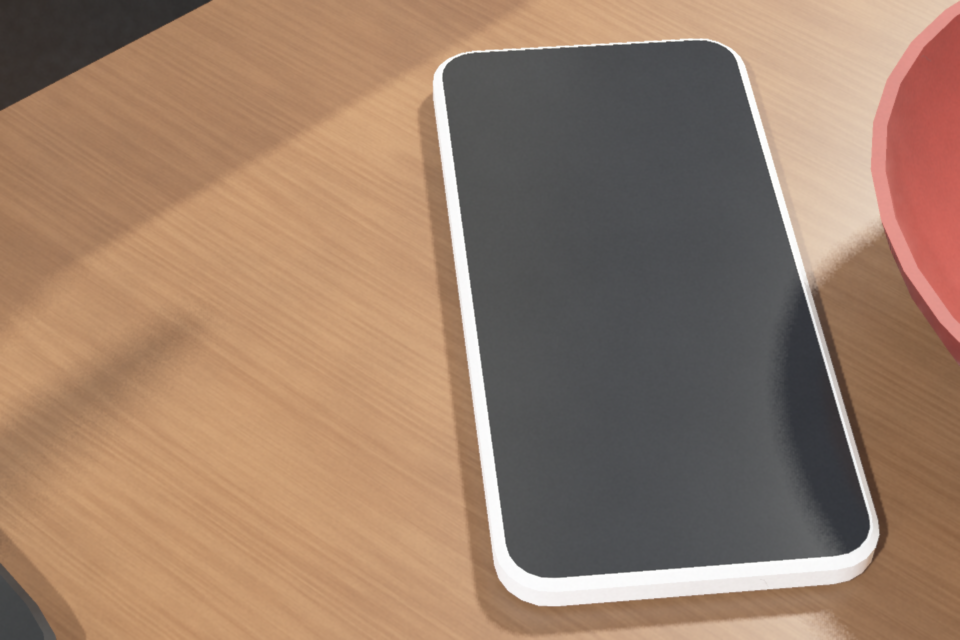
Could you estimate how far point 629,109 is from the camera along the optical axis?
46.1 cm

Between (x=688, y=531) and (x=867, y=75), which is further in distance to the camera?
(x=867, y=75)

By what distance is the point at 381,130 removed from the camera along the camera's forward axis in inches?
18.37

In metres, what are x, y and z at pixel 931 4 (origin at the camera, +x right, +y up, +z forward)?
(0.117, 0.082, 0.501)

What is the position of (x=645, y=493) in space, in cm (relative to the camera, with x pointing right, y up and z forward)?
(3.3, -3.4, 38.6)

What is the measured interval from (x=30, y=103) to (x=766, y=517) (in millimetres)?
209

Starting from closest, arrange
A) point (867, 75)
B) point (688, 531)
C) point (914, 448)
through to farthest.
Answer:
point (688, 531) < point (914, 448) < point (867, 75)

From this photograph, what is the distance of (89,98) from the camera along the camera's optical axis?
47.3 centimetres

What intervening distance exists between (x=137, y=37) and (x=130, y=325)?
73 millimetres

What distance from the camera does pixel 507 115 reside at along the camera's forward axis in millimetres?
459

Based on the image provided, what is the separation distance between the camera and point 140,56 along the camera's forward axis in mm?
483

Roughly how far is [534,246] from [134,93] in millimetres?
113

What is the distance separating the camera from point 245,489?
39.5 centimetres

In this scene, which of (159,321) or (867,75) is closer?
(159,321)

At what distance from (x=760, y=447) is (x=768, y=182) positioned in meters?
0.077

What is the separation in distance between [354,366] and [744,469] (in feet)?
0.285

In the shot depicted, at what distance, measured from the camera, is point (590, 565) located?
1.228 ft

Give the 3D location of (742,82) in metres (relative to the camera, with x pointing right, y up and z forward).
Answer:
(0.063, 0.057, 0.468)

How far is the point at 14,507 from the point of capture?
391mm

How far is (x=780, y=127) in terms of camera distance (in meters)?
0.470

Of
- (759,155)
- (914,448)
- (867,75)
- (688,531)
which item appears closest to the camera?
(688,531)

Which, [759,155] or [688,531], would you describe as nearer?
[688,531]

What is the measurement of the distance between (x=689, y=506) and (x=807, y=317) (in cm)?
5.8
